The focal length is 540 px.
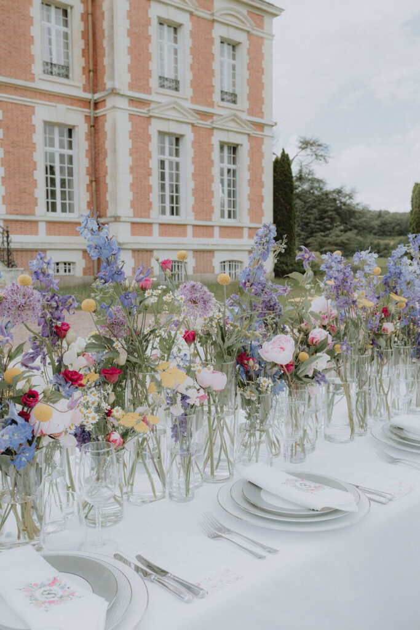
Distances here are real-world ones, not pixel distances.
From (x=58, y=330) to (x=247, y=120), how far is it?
548 inches

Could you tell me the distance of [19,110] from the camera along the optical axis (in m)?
11.0

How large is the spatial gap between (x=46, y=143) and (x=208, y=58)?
4618mm

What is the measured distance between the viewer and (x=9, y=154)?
10.9 m

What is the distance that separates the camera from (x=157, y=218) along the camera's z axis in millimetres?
12352

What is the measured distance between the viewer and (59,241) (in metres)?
11.5

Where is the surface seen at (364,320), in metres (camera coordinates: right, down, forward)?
(0.48, 0.02, 1.68)

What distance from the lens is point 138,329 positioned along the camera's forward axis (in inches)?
45.7

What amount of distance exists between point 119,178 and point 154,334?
1102 centimetres

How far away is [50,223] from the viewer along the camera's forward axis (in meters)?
11.4

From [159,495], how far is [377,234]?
29.6 m

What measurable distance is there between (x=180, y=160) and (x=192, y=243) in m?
2.02

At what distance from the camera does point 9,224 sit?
429 inches

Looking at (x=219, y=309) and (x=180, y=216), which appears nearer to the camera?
(x=219, y=309)

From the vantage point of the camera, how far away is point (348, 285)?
1.52 m

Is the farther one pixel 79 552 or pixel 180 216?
pixel 180 216

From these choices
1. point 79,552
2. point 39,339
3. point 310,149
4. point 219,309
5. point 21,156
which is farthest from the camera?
point 310,149

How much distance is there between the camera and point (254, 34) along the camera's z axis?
14.0m

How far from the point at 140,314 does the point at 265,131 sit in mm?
14224

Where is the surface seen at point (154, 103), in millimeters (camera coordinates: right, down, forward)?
(-1260, -4769, 12203)

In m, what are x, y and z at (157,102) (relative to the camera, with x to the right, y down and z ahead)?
(-1.18, -4.81, 12.27)

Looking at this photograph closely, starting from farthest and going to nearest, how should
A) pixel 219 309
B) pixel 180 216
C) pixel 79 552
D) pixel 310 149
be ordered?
pixel 310 149 > pixel 180 216 > pixel 219 309 > pixel 79 552

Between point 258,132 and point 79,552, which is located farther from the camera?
point 258,132
